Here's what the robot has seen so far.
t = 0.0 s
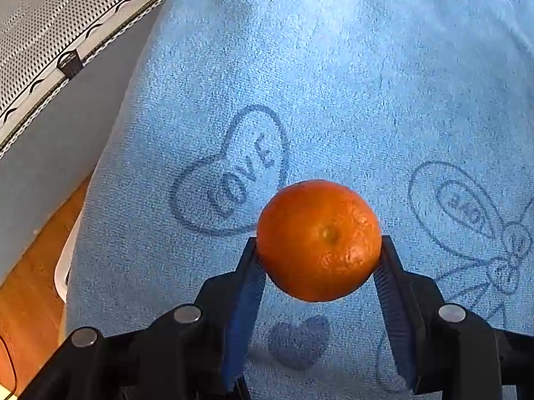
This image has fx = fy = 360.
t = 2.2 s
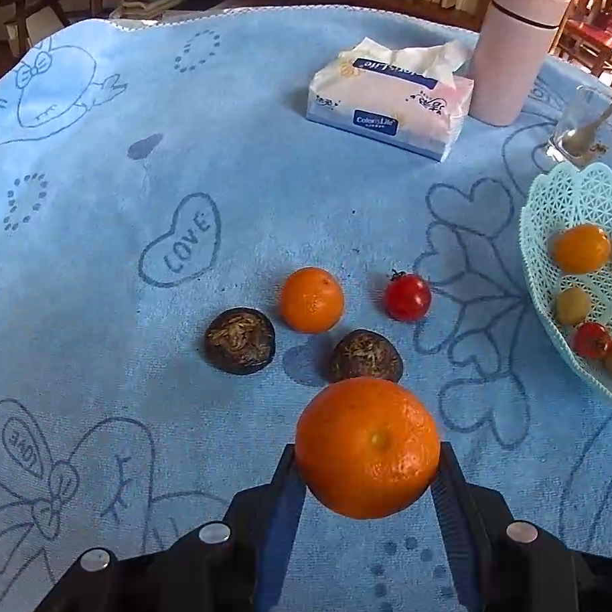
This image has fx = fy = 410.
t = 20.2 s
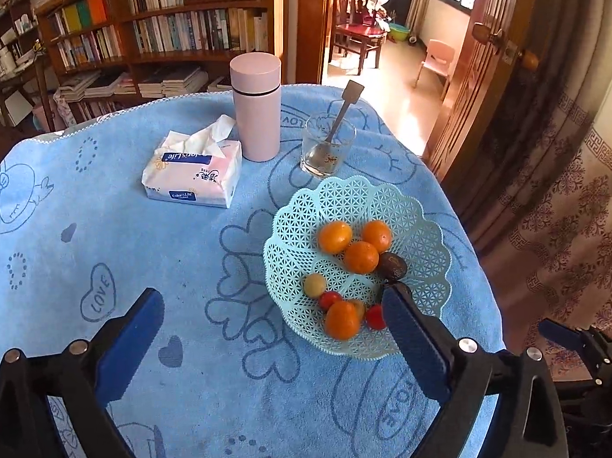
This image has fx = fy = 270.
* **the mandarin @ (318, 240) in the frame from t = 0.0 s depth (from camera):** 10.2 cm
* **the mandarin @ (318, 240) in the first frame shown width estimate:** 4.0 cm
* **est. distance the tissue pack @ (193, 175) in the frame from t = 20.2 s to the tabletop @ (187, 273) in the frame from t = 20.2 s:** 12.4 cm
